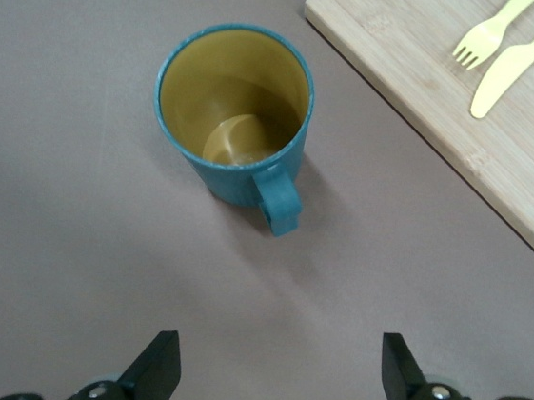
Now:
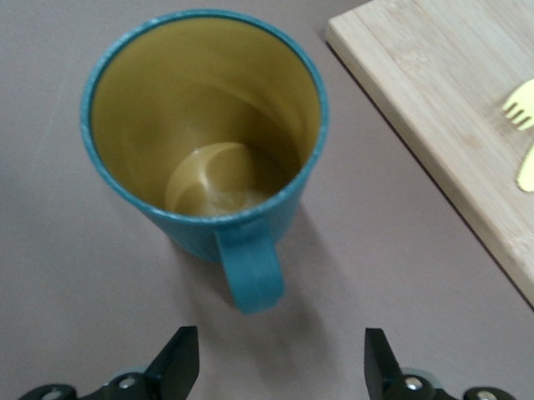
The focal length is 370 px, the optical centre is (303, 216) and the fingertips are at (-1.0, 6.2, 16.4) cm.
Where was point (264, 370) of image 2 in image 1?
[297, 277]
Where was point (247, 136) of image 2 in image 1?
[256, 109]
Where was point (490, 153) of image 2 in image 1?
[447, 92]
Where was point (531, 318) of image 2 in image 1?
[491, 214]
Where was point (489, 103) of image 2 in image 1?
[444, 50]
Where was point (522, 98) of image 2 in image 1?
[469, 42]
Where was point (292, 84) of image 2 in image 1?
[286, 67]
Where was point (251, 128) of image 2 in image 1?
[259, 102]
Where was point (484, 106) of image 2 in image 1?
[439, 53]
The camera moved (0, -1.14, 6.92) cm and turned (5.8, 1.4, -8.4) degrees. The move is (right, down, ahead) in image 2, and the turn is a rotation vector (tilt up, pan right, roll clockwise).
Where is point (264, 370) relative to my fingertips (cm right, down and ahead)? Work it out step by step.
Same point in image 1: (297, 277)
Lens distortion: small
Corrected for the turn = (297, 277) rotated by (-5.8, -1.4, 8.4) degrees = (276, 314)
Parallax in y = 314 - 370 = -56 px
Pixels from centre = 314 - 216 = 98 px
Depth = (focal length · move down - pixels from centre · move ahead) / parallax = (370 · (-1.14) - 98 · 6.92) / (-56) = (-421.8 - 678.16) / (-56) = -1099.96 / (-56) = 19.6 cm
Right of the camera = (x - centre x) · depth / focal length = (264 - 303) · 19.6 / 370 = -2.1 cm
Down from the camera = (y - centre y) · depth / focal length = (370 - 216) · 19.6 / 370 = 8.2 cm
Offset = (right, down, depth) - fingertips = (-2.1, 8.2, 19.6) - (-1.0, 6.2, 16.4) = (-1.1, 2.0, 3.2) cm
Would closing now pinch that exact spot? no
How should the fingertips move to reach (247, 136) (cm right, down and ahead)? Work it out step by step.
Same point in image 1: (256, 109)
Lens distortion: small
Corrected for the turn = (256, 109) rotated by (-5.8, -1.4, 8.4) degrees = (261, 142)
Parallax in x = 261 - 247 = 14 px
Pixels from centre = 261 - 303 = -42 px
Depth = (focal length · move right - pixels from centre · move ahead) / parallax = (370 · 0 - (-42) · 6.92) / 14 = (0 - (-290.64)) / 14 = 290.64 / 14 = 20.8 cm
Right of the camera = (x - centre x) · depth / focal length = (247 - 303) · 20.8 / 370 = -3.1 cm
Down from the camera = (y - centre y) · depth / focal length = (136 - 216) · 20.8 / 370 = -4.5 cm
Offset = (right, down, depth) - fingertips = (-3.1, -4.5, 20.8) - (-1.0, 6.2, 16.4) = (-2.1, -10.7, 4.4) cm
Would closing now pinch that exact spot? no
